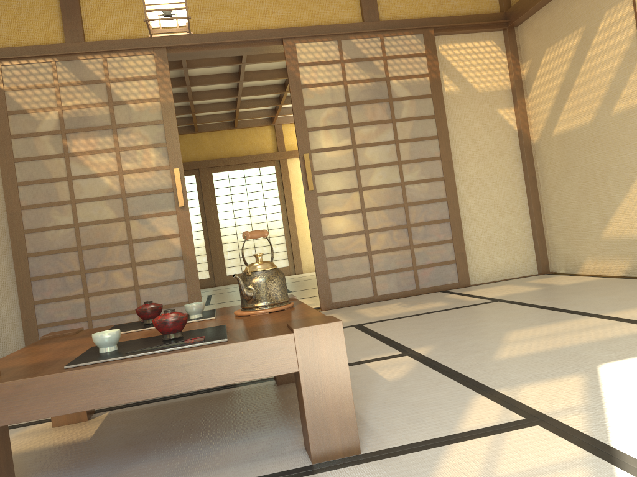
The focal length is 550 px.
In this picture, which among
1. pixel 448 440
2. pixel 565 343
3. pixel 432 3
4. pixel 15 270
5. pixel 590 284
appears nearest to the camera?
pixel 448 440

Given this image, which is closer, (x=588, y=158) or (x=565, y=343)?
(x=565, y=343)

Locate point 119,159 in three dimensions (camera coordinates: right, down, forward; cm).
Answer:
(-154, -61, 427)

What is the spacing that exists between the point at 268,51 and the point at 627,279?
129 inches

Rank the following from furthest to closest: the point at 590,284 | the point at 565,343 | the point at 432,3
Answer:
the point at 432,3 → the point at 590,284 → the point at 565,343

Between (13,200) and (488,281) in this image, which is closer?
(13,200)

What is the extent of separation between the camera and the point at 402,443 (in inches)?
57.6

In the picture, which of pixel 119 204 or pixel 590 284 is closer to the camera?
pixel 590 284

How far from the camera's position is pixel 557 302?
3286 mm

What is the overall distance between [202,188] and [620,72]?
770 centimetres

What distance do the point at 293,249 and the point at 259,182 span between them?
1450mm

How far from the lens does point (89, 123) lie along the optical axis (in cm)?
425

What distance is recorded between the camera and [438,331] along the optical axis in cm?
291

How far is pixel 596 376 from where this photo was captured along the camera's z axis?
5.87 feet

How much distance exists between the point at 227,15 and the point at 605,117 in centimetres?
306

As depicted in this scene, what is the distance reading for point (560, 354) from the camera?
2117 millimetres

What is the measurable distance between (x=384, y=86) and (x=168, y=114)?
1.80 meters

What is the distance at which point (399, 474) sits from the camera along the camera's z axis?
1281 millimetres

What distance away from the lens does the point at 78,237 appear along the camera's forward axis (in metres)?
4.20

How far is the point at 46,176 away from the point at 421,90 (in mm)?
3099

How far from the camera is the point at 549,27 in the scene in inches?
178

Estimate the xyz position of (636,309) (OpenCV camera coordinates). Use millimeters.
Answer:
(1592, 356, 2761)

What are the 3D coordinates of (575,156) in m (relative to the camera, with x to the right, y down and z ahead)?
(2.06, -0.66, 4.42)
